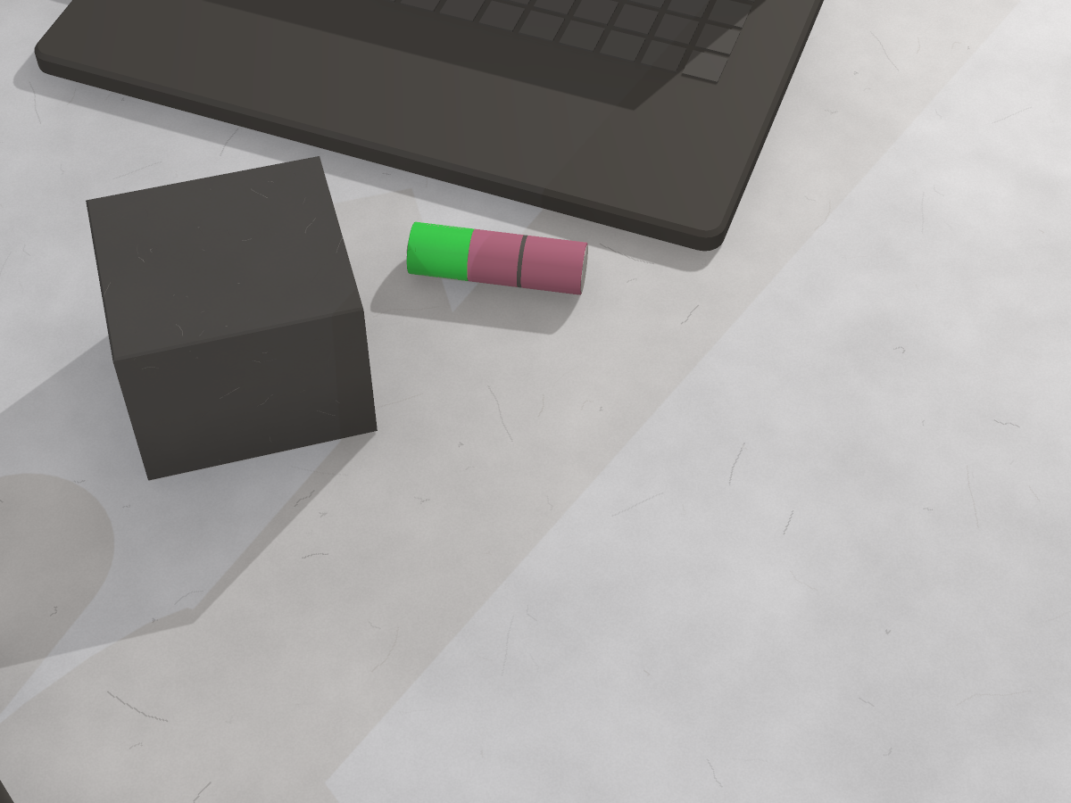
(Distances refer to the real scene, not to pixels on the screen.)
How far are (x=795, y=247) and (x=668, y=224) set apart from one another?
0.054 metres

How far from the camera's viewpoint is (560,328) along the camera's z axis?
0.691 m

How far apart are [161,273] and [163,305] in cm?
1.5

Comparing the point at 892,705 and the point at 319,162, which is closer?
the point at 892,705

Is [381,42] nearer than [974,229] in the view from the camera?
No

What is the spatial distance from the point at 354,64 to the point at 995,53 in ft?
0.943

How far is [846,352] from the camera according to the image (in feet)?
2.243

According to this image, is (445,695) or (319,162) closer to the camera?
(445,695)

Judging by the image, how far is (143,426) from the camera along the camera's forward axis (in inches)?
24.41

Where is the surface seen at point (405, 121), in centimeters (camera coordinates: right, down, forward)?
(-5.5, -11.9, 74.5)

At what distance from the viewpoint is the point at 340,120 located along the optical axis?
29.34 inches

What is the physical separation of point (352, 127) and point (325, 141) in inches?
0.53

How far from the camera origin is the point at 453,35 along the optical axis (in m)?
0.779

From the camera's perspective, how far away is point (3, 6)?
2.651 feet

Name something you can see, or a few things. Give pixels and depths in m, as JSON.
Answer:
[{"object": "battery", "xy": [497, 258], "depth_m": 0.689}]

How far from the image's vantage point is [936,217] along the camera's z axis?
0.728 m

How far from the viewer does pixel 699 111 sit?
29.51 inches

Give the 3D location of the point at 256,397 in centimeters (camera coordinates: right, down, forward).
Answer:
(-9.9, -0.1, 62.4)
